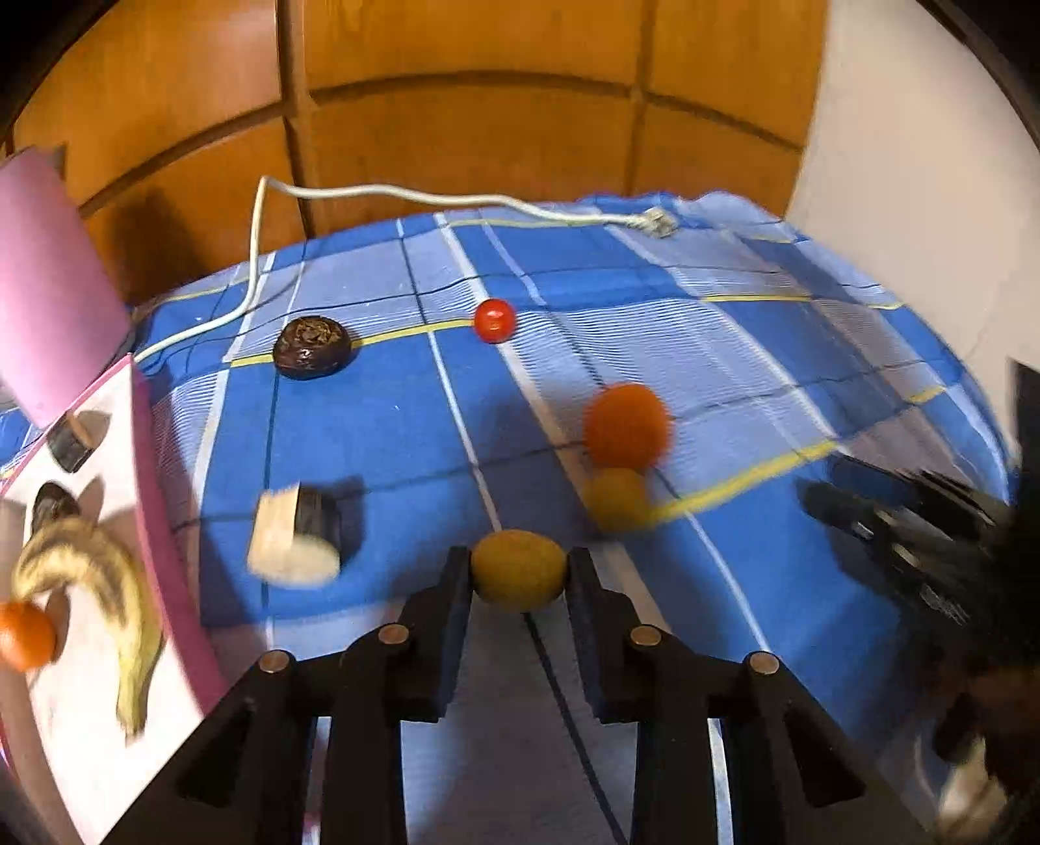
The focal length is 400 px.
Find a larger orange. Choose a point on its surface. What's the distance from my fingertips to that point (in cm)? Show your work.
Where the fingertips would meet: at (516, 557), depth ≈ 13.1 cm
Larger orange: at (626, 420), depth ≈ 14.8 cm
Forward = object depth - fingertip depth = 14.8 - 13.1 = 1.7 cm
Right of the fingertips ≈ 4.2 cm
Down from the fingertips ≈ -4.7 cm
Straight-line distance = sqrt(forward^2 + right^2 + down^2) = sqrt(1.7^2 + 4.2^2 + (-4.7)^2) = 6.5 cm
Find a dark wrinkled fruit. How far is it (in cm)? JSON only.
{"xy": [312, 347], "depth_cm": 18.7}
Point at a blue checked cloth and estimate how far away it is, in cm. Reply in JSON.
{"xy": [778, 359], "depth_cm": 23.8}
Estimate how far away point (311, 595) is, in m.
0.12
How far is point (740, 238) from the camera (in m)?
0.40
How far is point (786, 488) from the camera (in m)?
0.17
